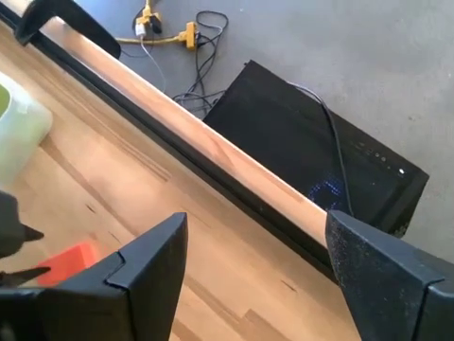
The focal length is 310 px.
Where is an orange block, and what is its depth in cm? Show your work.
Position in the image: (77, 259)
Endpoints: (37, 279), (95, 249)
Size in the image = √((95 - 37)² + (279 - 249)²) = 65 px
Physical size ≈ 7.5 cm
Distance from the camera = focal length × physical size / size in the image = 310 × 7.5 / 65 = 35.8 cm
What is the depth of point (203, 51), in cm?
134.2
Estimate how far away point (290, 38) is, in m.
1.264
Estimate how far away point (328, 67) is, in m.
1.210
